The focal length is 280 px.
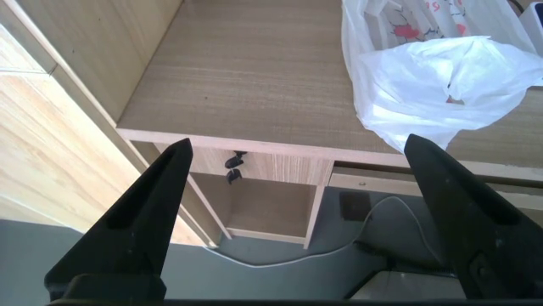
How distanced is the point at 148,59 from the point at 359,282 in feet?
2.82

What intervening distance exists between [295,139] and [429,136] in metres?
0.16

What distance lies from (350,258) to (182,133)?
762 millimetres

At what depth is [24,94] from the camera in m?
0.32

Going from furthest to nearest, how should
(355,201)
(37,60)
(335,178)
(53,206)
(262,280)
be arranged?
(355,201), (262,280), (53,206), (335,178), (37,60)

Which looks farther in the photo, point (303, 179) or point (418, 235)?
point (418, 235)

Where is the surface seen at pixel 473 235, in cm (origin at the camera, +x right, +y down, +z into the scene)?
(6.2, 2.4, 8.3)

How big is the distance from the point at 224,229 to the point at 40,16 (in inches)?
28.51

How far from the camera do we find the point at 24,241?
1.04 meters

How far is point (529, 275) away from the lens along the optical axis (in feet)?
0.21

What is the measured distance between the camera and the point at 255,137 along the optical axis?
36.8cm

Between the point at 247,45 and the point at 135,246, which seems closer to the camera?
the point at 135,246

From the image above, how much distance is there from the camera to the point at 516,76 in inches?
9.47

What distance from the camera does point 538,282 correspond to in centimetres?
6.4

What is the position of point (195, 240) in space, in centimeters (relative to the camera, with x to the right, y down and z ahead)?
(-23.2, 25.5, 84.7)

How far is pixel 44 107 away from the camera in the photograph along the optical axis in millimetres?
340

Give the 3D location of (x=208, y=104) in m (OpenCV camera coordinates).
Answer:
(-0.091, -0.077, 0.401)

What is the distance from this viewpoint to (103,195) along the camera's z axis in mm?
586

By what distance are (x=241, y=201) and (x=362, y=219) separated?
0.44 metres

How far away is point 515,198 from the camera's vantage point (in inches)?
17.01

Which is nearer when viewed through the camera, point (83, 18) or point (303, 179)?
point (83, 18)

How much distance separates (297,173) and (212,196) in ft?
1.12

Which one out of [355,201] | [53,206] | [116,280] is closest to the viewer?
[116,280]
